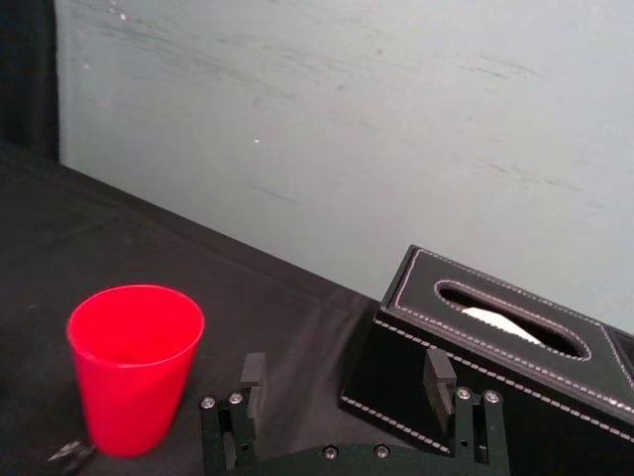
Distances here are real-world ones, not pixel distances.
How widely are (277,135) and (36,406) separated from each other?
1.887ft

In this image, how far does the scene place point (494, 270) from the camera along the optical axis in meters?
0.684

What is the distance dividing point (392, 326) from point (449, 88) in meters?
0.486

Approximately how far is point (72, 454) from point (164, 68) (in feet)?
2.331

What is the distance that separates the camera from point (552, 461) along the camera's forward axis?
24.3cm

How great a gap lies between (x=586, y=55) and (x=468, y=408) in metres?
0.602

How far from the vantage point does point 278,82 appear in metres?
0.682

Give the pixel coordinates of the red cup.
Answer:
[134, 364]

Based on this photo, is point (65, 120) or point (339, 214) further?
point (65, 120)

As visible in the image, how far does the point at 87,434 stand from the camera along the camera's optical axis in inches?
8.82

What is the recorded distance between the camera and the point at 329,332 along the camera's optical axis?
36.8 cm

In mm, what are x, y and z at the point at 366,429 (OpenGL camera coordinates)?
(33, -135, -282)

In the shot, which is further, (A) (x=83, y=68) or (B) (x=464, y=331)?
(A) (x=83, y=68)

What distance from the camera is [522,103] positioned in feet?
1.914

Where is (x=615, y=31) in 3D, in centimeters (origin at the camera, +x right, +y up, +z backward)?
(39.8, 28.8, -52.4)

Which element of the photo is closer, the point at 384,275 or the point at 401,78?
the point at 401,78

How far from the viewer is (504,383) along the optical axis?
23.5 centimetres

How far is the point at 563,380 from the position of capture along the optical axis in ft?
0.766
